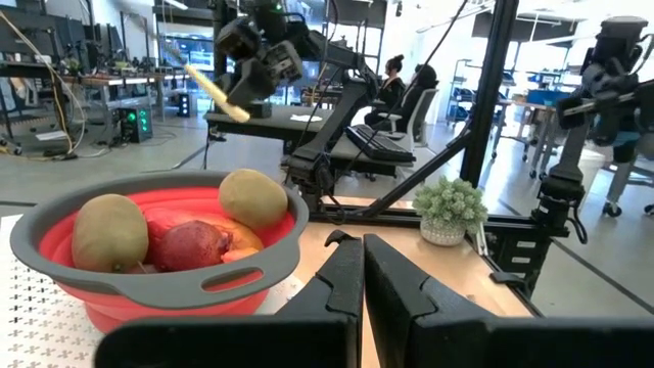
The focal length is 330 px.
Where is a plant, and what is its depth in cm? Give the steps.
Location: (448, 204)
Endpoints: (415, 195), (486, 210)
Span in pixels = √((486 − 415)² + (210 − 195)²) = 73 px
Physical span ≈ 14.1 cm
Distance = focal length × physical span ÷ span in pixels = 330 × 14.1 ÷ 73 = 63.7 cm
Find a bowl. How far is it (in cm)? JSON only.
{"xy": [223, 289], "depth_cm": 18.1}
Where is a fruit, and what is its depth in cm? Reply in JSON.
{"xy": [109, 229], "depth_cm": 23.4}
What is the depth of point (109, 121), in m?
4.29
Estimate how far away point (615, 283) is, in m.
2.19
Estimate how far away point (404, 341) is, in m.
0.06
